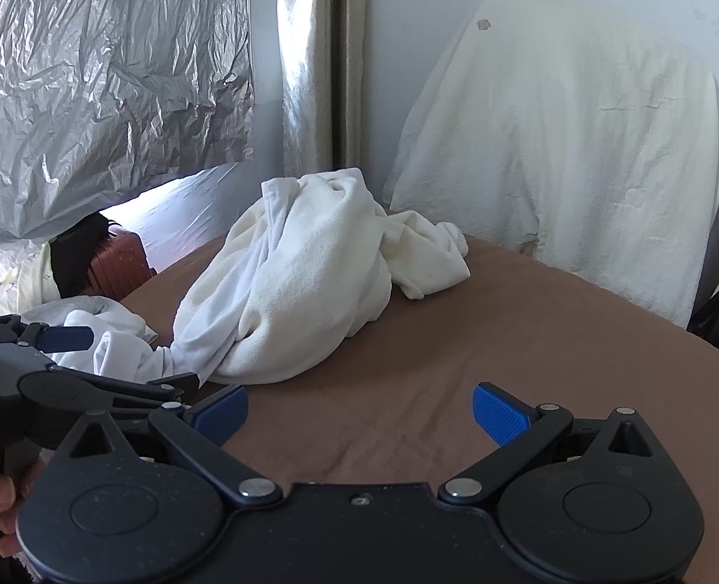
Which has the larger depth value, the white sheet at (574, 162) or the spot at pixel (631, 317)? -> The white sheet at (574, 162), by depth.
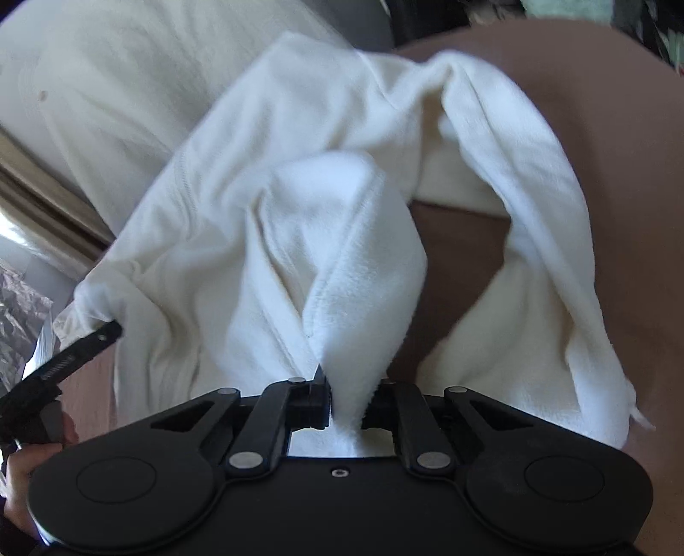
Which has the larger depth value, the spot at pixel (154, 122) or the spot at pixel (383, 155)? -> The spot at pixel (154, 122), by depth.
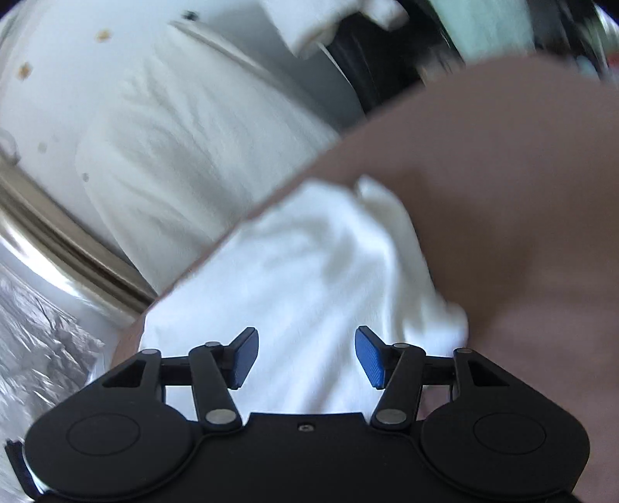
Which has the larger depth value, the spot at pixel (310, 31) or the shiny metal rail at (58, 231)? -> The shiny metal rail at (58, 231), by depth.
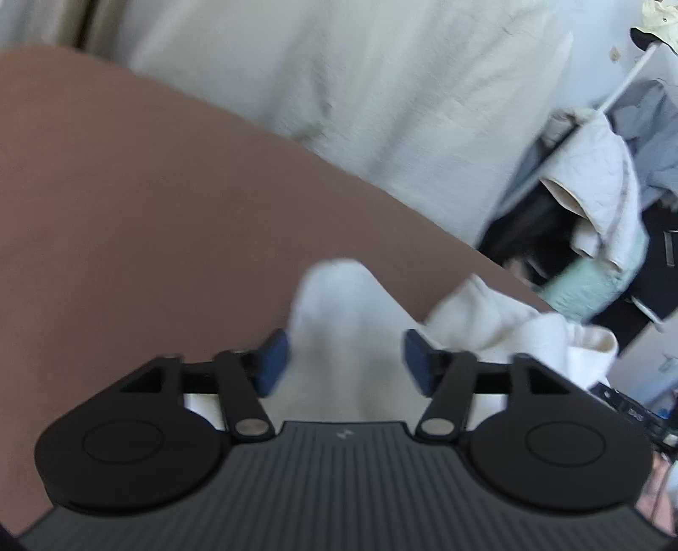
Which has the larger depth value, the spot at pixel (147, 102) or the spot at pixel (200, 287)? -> The spot at pixel (147, 102), by depth.
